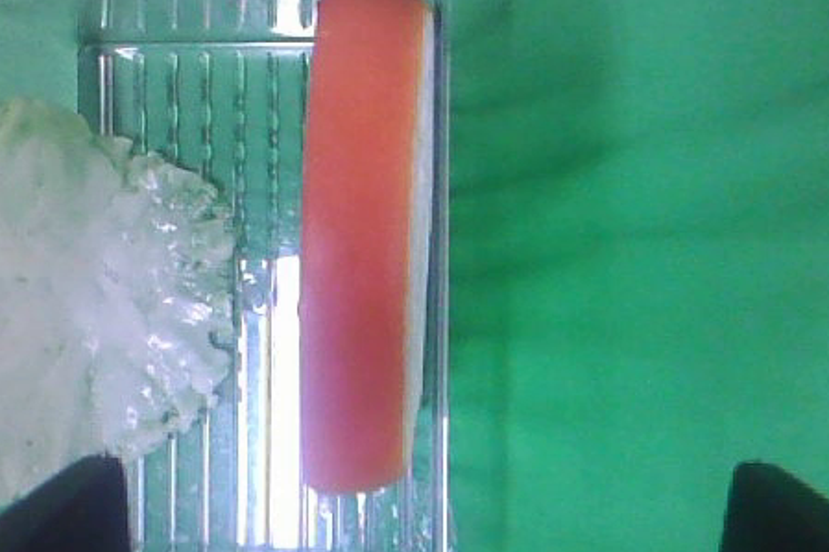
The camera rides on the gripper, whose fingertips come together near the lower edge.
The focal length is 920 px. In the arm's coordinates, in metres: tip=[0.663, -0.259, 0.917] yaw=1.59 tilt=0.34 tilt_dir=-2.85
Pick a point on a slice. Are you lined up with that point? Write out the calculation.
Slice: pixel (368, 119)
Spot straight below the gripper: (466, 366)
Offset right in the picture: about -0.014 m
Offset up in the picture: about 0.059 m
Picture right, in the arm's axes = (cos(yaw), sin(yaw)) = (cos(1.59), sin(1.59)) = (-0.019, 1.000)
Picture up, in the arm's axes = (-sin(yaw), cos(yaw)) = (-1.000, -0.019)
Move = offset right * picture right + offset up * picture up = -0.014 * (-0.019, 1.000) + 0.059 * (-1.000, -0.019) = (-0.059, -0.015) m
New position = tip + move = (0.663, -0.259) + (-0.059, -0.015) = (0.604, -0.274) m
Length of the move = sqrt((-0.059)^2 + (-0.015)^2) = 0.061 m
Lined up (within 0.02 m)? 0.061 >= 0.02, so no
